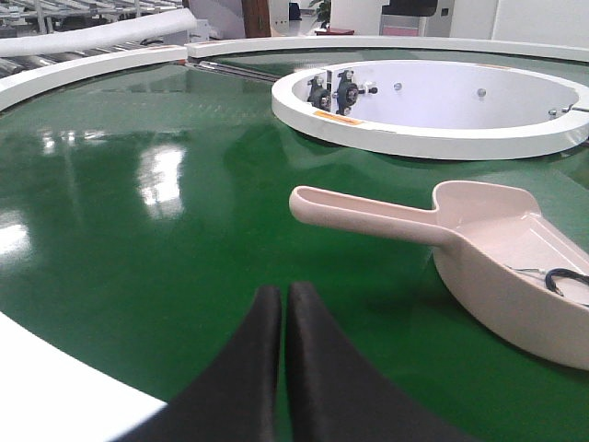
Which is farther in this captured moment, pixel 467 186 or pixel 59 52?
pixel 59 52

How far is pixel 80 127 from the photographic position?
2.488 ft

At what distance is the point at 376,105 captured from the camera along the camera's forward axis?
3.738 feet

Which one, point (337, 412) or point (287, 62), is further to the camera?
point (287, 62)

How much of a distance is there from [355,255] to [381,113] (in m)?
0.805

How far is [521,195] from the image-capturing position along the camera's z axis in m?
0.468

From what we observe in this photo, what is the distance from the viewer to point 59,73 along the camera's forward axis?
100.6cm

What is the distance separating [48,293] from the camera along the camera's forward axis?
36.9 cm

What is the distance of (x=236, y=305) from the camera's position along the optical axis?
357 mm

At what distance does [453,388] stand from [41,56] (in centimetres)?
171.0

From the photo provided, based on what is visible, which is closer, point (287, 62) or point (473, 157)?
point (473, 157)

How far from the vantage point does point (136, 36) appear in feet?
5.476

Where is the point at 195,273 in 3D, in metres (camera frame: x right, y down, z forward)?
(-0.073, 0.061, 0.392)

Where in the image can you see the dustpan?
(487, 245)

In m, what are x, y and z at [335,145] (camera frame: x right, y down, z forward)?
(0.082, -0.088, 0.684)

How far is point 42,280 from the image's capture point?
383 mm

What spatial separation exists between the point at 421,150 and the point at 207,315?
40.2cm

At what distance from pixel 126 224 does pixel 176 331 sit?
0.176m
